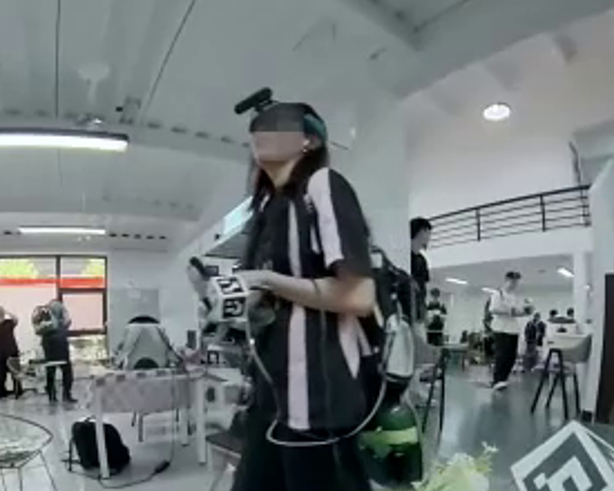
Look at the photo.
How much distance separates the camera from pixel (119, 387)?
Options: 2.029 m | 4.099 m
2.029 m
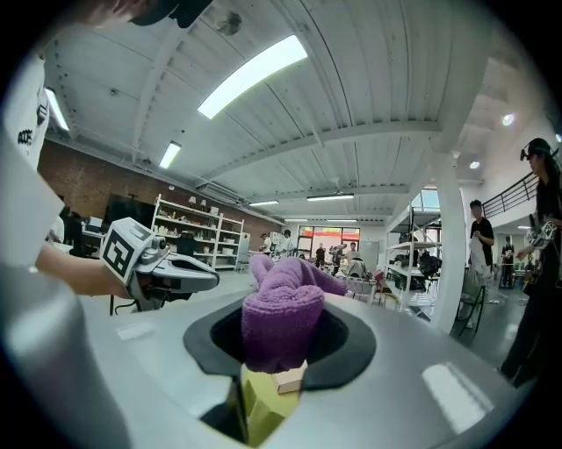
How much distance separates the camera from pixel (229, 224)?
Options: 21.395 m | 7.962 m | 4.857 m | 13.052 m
4.857 m
